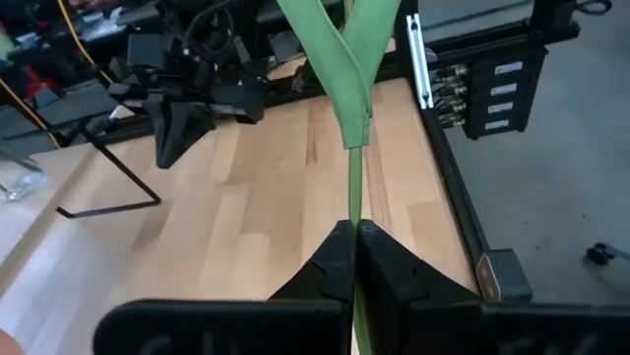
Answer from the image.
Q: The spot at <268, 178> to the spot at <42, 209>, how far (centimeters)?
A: 28.6 centimeters
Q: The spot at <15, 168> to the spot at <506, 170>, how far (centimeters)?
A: 159.7 centimeters
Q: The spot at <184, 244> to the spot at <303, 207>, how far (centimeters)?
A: 18.7 centimeters
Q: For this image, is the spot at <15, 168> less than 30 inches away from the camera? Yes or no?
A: yes
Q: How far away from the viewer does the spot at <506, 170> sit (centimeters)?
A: 141.9 centimeters
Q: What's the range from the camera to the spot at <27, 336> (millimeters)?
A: 436 millimeters
